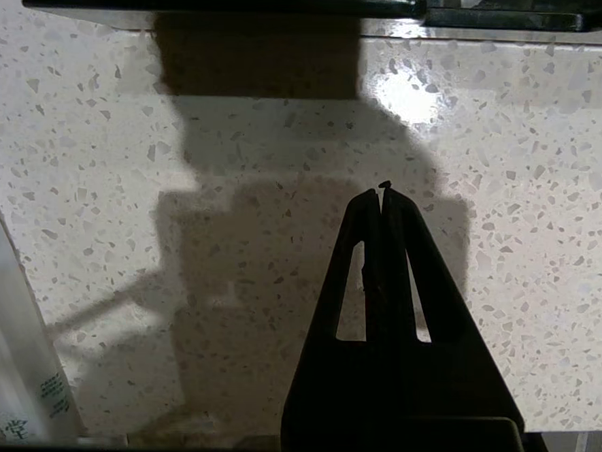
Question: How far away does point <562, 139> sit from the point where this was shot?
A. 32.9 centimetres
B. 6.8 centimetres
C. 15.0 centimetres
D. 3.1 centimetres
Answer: C

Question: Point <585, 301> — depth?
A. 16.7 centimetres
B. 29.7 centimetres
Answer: A

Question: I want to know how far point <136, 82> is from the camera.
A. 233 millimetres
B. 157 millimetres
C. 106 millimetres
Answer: B

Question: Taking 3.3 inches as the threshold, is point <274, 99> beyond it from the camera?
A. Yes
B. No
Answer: A

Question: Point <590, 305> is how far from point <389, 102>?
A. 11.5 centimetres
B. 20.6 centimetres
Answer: A

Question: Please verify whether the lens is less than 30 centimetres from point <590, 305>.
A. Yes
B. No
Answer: A

